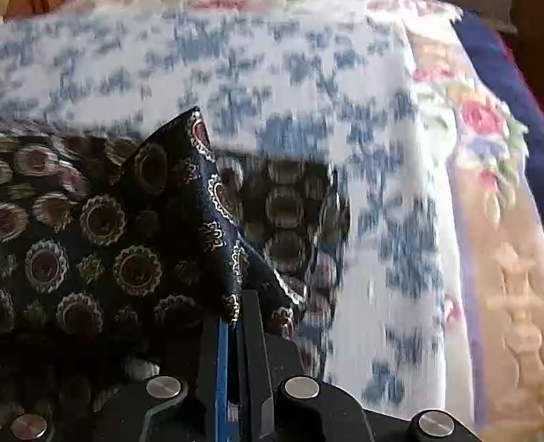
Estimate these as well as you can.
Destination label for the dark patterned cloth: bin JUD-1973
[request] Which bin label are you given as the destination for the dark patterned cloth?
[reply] The dark patterned cloth should go to bin JUD-1973.
[request] Work out whether the dark patterned garment at pixel 65,235 or the spot at pixel 218,38 is the more distant one.
[reply] The spot at pixel 218,38
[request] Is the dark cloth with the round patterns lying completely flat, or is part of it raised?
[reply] Part of it is raised into a peak near your gripper.
[request] Tell me the distance between the spot at pixel 39,115 and the spot at pixel 535,209.
[reply] About 638 mm
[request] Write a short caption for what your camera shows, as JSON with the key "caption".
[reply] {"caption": "A gripper reaching over a dark patterned cloth on floral fabric"}
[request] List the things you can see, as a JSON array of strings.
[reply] ["dark cloth with round patterns", "white fabric with a blue floral print", "peach fabric with pink flowers", "dark blue fabric edge", "black gripper"]
